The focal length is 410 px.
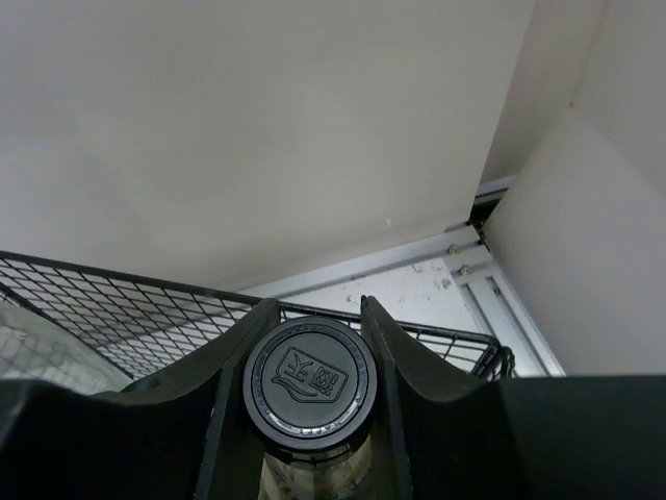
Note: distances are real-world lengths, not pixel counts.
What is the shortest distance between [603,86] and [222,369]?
347 millimetres

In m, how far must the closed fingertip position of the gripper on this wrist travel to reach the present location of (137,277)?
0.09

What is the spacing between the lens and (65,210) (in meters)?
0.31

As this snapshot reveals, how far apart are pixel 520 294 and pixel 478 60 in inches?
9.82

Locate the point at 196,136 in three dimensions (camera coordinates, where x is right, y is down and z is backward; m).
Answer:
(-0.100, -0.084, -0.295)

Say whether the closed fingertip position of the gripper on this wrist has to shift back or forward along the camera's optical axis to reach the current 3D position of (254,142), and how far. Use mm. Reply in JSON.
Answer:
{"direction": "forward", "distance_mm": 165}

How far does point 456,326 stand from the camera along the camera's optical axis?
15.92 inches

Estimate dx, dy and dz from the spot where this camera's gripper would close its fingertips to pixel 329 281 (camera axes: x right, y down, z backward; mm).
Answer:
(-1, 12, -295)

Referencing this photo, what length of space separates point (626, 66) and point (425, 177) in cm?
17.5

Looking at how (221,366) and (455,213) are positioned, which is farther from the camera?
(455,213)

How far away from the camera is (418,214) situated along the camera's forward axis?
45.0 centimetres

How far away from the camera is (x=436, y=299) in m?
0.42

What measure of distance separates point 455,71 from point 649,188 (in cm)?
16.0

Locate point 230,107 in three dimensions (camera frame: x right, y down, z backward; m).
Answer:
(-0.073, -0.101, -0.285)

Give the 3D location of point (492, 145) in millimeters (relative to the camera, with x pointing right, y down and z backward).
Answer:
(150, -103, -390)

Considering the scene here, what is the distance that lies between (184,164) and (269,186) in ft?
0.24

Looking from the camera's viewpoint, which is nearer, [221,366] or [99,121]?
[221,366]

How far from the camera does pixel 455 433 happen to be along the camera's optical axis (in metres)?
0.04

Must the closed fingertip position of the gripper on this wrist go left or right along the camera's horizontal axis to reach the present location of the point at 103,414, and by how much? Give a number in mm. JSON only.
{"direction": "left", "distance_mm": 18}

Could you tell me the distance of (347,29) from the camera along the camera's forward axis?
26.4 cm

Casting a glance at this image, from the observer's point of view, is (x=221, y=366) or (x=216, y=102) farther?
(x=216, y=102)

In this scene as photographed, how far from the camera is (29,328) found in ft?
0.52

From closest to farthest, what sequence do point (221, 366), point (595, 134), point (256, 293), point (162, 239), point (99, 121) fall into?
point (221, 366)
point (99, 121)
point (595, 134)
point (162, 239)
point (256, 293)

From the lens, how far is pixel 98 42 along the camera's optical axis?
229 millimetres

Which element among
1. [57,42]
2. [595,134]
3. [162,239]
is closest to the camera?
[57,42]

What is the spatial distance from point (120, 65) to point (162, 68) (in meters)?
0.02

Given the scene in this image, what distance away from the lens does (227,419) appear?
72mm
